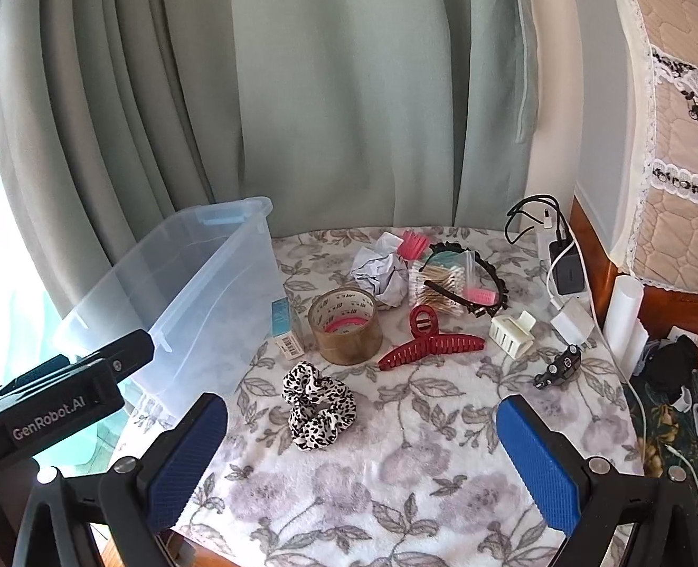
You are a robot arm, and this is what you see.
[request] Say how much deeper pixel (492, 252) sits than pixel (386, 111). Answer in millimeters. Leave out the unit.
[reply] 70
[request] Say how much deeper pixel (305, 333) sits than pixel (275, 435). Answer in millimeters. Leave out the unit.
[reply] 119
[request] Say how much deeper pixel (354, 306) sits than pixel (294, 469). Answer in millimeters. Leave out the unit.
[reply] 143
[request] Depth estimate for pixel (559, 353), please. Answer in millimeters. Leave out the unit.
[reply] 331
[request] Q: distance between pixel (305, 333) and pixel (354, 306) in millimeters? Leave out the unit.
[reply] 78
